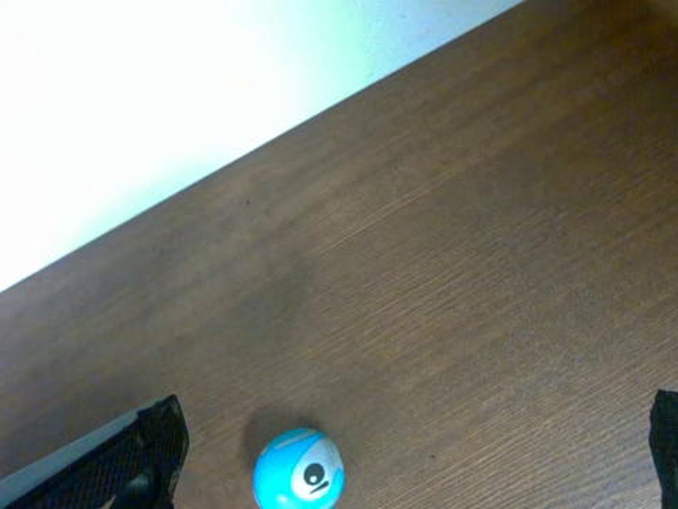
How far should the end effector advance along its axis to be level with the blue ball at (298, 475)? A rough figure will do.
5 in

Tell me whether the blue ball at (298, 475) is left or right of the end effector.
Left

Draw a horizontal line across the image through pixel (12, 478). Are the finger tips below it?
No

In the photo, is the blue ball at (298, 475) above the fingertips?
No

